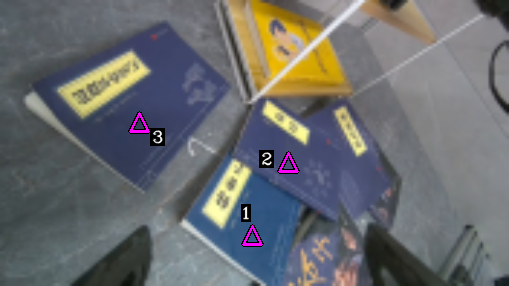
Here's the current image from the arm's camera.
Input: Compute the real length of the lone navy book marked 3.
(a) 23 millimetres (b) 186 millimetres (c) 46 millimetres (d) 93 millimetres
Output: (b) 186 millimetres
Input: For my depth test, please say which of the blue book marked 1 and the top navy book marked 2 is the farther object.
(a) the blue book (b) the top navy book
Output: (b) the top navy book
